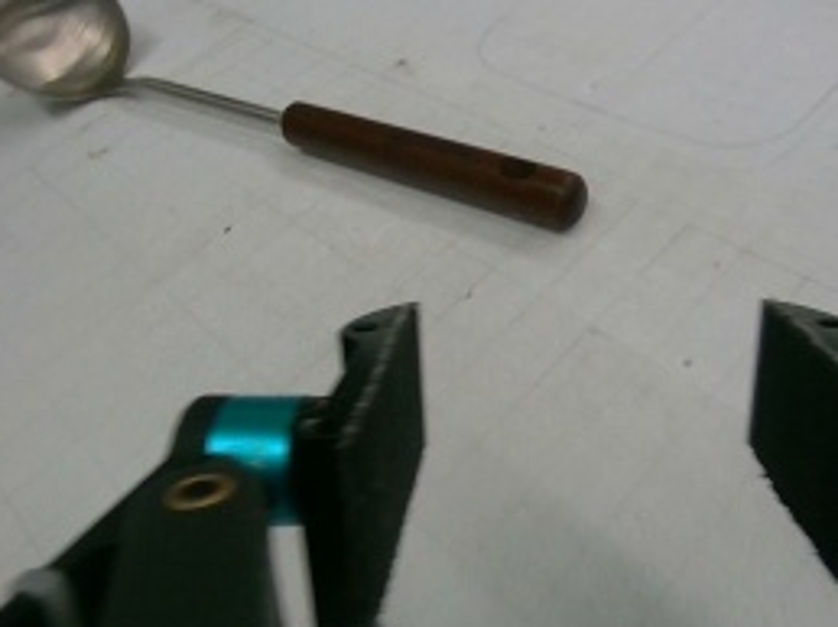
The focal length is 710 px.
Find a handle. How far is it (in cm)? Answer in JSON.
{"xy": [534, 193], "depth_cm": 21.9}
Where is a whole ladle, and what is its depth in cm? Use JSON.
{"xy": [40, 24], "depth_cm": 32.4}
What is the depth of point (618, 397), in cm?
18.5
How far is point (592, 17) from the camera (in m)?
0.300
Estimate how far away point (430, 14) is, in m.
0.327
